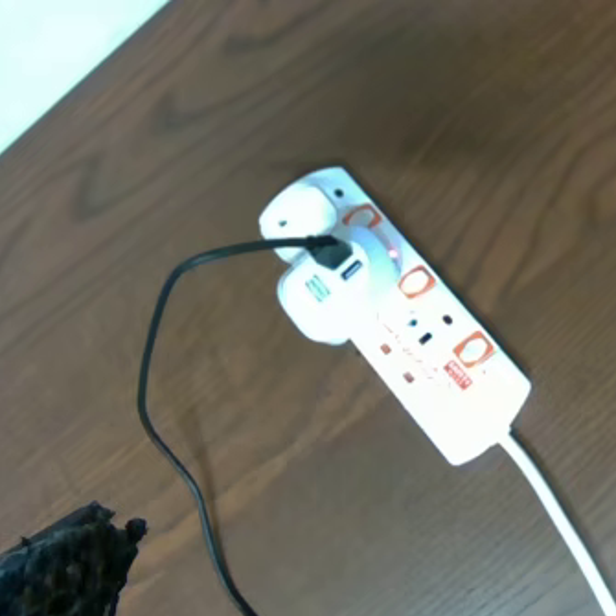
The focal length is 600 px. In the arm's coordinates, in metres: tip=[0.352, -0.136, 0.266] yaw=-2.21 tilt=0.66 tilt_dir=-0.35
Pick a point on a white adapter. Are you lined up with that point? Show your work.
White adapter: pixel (377, 302)
Going straight down, the gripper lands at: (497, 477)
Gap right in the picture ≈ -0.065 m
Gap up in the picture ≈ 0.100 m
Picture right, in the arm's axes = (cos(yaw), sin(yaw)) = (cos(-2.21), sin(-2.21)) = (-0.597, -0.803)
Picture up, in the arm's axes = (-sin(yaw), cos(yaw)) = (0.803, -0.597)
Move = gap right × picture right + gap up × picture up = -0.065 × (-0.597, -0.803) + 0.100 × (0.803, -0.597) = (0.119, -0.008) m
Target = tip + move = (0.352, -0.136) + (0.119, -0.008) = (0.471, -0.144) m
Length of the move = √(0.119² + (-0.008)²) = 0.119 m
Lined up (within 0.02 m)? 0.119 ≥ 0.02, so no
